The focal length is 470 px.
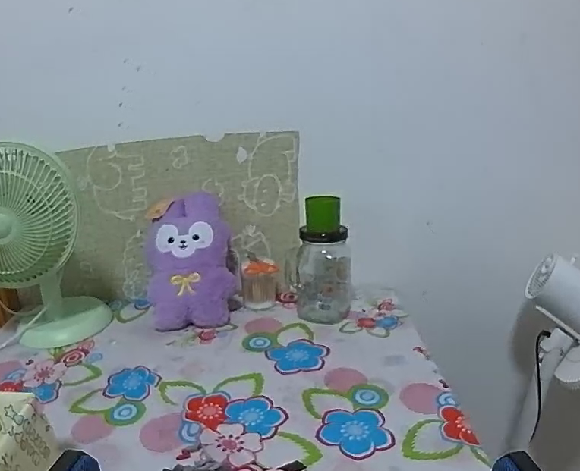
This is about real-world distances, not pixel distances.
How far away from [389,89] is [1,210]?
62.1cm

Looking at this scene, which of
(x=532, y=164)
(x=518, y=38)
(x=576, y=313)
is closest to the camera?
(x=576, y=313)

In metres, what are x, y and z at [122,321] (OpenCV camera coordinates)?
(-0.275, 0.135, 0.723)

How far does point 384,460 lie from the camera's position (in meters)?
0.399

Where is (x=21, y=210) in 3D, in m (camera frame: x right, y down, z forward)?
(-0.358, -0.048, 0.555)

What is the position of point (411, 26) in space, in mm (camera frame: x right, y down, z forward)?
(201, -364, 723)

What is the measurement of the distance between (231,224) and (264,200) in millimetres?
71

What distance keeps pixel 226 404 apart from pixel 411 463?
8.59 inches

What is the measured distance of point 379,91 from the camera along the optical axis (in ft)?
2.469

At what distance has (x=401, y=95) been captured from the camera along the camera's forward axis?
755 mm

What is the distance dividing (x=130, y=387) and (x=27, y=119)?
1.726 ft

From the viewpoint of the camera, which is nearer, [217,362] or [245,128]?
[217,362]

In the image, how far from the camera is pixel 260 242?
2.666 ft

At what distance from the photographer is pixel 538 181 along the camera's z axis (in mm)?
797

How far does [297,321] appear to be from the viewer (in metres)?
0.709

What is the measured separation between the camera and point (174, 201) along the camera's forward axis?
0.764 metres

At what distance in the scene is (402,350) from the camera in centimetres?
60.9

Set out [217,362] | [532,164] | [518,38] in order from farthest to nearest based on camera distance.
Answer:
1. [532,164]
2. [518,38]
3. [217,362]

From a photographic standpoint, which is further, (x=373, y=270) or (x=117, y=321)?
(x=373, y=270)

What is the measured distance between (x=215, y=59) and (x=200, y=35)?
0.167ft

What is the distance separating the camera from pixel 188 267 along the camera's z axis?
2.268 ft

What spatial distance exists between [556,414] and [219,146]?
0.972 m

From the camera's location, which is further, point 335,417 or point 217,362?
point 217,362
